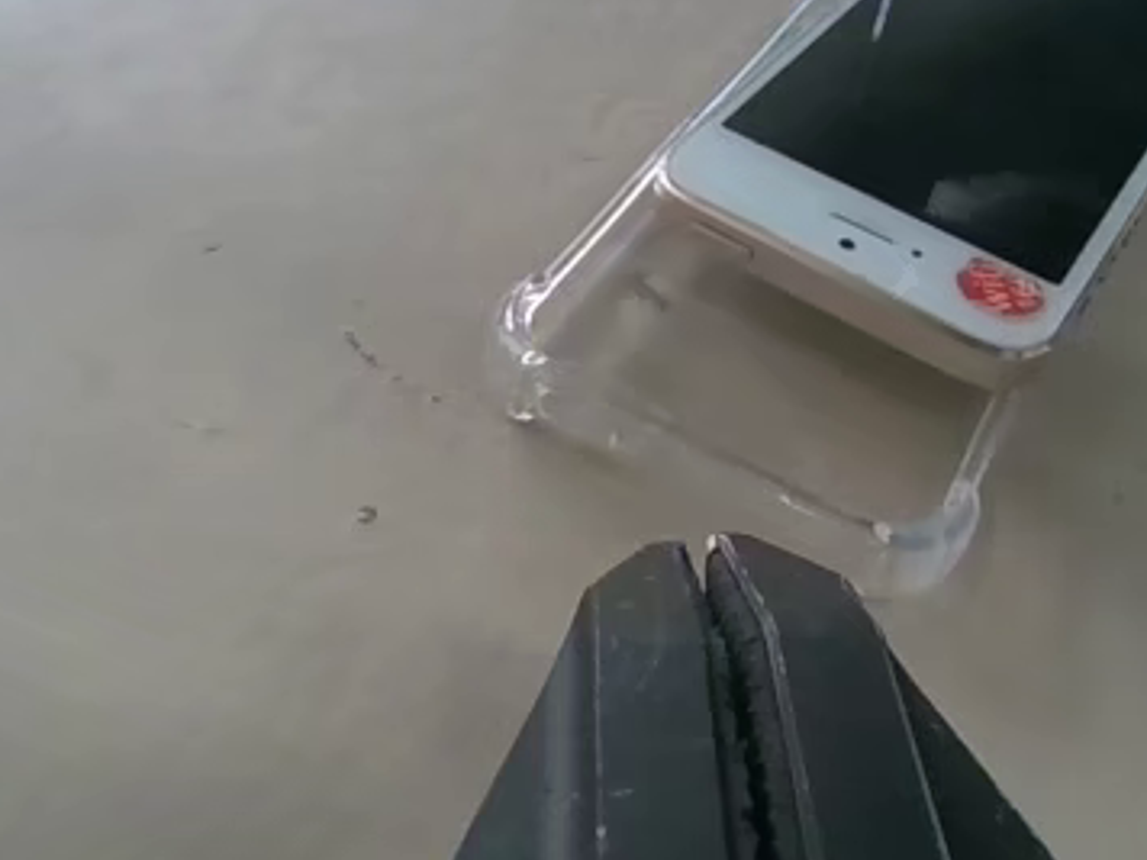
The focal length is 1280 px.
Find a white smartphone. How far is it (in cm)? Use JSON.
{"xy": [939, 169], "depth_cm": 17.5}
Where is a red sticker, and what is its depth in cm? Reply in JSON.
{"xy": [987, 281], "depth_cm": 16.2}
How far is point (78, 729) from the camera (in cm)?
12.2
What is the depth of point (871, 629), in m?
0.079
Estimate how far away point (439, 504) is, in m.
0.145
